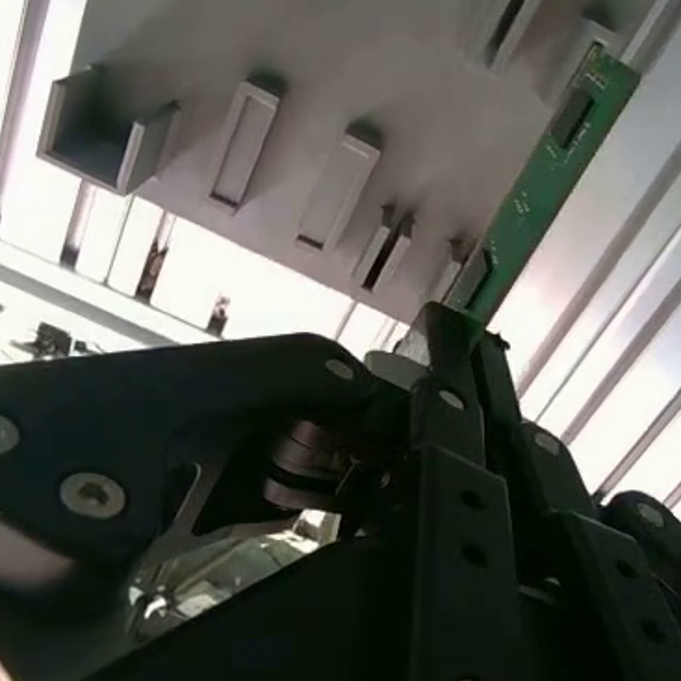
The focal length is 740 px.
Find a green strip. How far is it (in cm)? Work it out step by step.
Pixel: (602, 86)
Endpoints: (467, 311), (617, 61)
Size in pixels = √((617 − 467)² + (311 − 61)²) = 292 px
Actual size ≈ 6.0 cm
Distance from the camera = focal length × actual size ÷ size in pixels = 740 × 6.0 ÷ 292 = 15.2 cm
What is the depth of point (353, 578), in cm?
8.4
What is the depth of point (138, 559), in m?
0.072
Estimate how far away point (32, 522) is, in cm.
6.8
